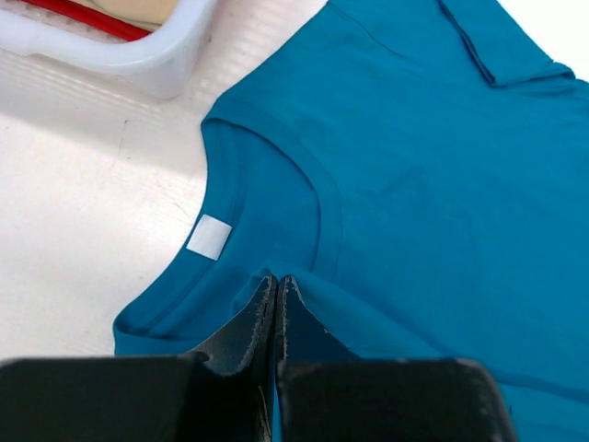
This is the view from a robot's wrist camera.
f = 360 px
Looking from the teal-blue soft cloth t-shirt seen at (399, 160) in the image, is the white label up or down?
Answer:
Down
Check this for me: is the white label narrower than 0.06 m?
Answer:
Yes
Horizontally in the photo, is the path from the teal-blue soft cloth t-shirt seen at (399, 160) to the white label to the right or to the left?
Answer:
Left
